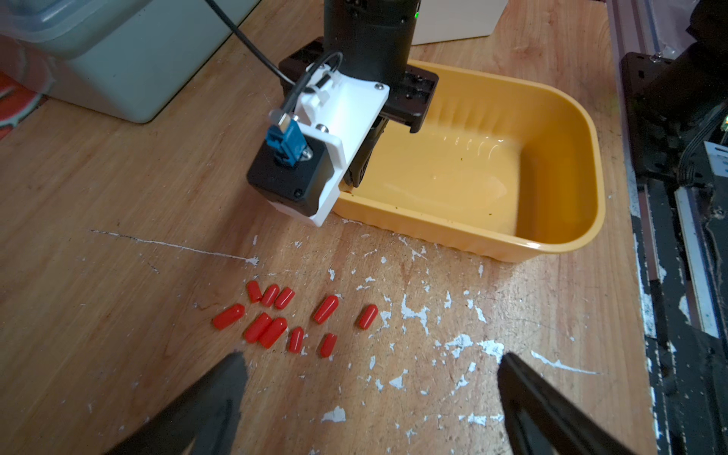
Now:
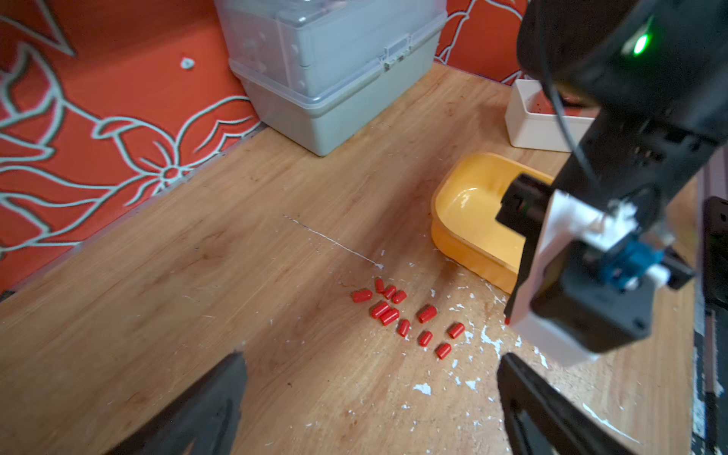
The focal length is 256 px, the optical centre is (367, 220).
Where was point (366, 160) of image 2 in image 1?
[215, 111]
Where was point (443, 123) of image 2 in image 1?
[318, 33]
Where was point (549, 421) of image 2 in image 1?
on the gripper
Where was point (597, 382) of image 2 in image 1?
[543, 317]
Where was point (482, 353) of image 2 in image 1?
[406, 334]
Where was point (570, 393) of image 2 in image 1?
[516, 344]
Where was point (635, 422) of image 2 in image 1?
[588, 350]
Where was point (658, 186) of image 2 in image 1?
moved
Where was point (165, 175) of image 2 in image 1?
out of view
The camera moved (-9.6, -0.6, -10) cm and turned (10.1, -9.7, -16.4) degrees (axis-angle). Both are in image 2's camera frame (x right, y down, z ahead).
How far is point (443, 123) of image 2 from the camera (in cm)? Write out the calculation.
In image 1: (318, 33)
Lens distortion: small, but non-square pixels can throw off triangulation
Depth: about 52.9 cm
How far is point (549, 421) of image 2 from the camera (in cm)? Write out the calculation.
In image 1: it moves with the camera, so can't triangulate
Depth: about 6.7 cm
